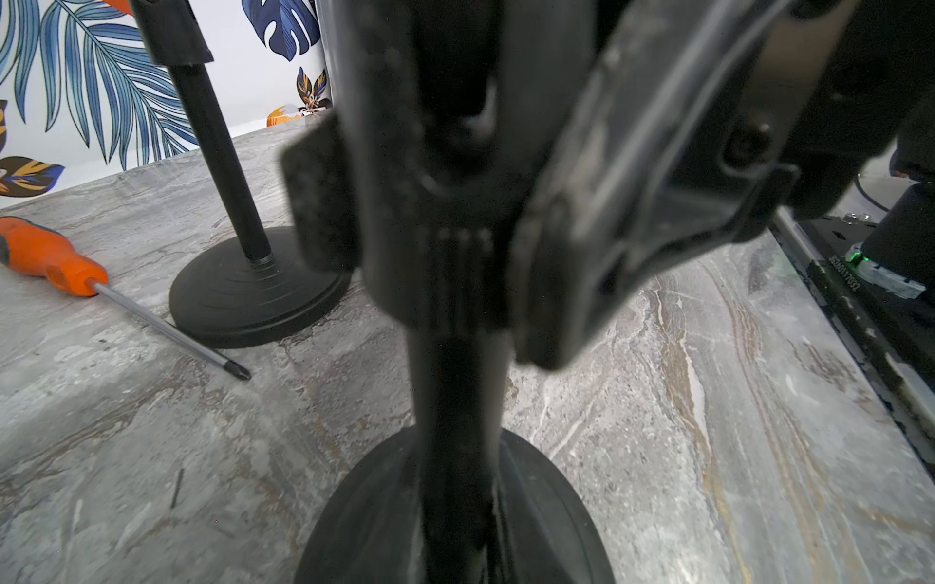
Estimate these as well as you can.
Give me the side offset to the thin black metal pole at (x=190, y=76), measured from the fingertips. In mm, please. 131 mm left
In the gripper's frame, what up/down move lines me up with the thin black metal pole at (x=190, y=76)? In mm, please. 97 mm up
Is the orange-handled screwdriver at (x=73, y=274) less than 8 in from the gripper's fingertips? no
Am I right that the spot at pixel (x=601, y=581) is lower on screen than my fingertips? yes
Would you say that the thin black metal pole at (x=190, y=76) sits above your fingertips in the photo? yes
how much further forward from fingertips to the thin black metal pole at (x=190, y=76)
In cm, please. around 11.9 cm
